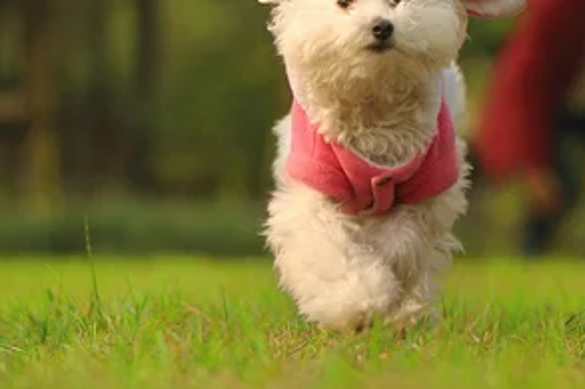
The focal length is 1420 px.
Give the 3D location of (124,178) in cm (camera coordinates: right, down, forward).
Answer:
(-171, -17, 1455)

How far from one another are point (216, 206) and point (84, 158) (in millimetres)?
2106

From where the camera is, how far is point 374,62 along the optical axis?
3.73 metres

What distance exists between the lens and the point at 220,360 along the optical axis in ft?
9.79

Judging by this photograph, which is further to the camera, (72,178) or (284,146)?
(72,178)

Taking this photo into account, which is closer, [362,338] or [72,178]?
[362,338]

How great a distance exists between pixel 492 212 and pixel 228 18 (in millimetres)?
6404

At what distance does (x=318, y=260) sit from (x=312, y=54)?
57 centimetres

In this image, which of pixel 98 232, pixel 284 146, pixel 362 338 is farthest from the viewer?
pixel 98 232

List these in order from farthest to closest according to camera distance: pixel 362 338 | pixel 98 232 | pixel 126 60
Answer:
pixel 126 60 → pixel 98 232 → pixel 362 338

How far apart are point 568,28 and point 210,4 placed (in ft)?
42.6

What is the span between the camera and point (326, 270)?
3884 millimetres

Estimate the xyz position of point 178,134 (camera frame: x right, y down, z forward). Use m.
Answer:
(-1.15, -0.60, 14.32)

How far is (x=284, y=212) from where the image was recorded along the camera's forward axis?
4088mm

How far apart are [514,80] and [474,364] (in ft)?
17.2

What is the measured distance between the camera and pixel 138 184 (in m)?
14.7

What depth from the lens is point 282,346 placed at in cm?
341

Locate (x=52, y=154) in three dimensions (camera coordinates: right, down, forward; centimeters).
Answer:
(-215, -36, 1278)

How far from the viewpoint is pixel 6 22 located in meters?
17.6

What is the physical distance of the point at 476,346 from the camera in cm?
341

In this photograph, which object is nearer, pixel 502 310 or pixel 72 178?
pixel 502 310

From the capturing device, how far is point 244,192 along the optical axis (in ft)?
48.8

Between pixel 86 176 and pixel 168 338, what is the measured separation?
11.1 m
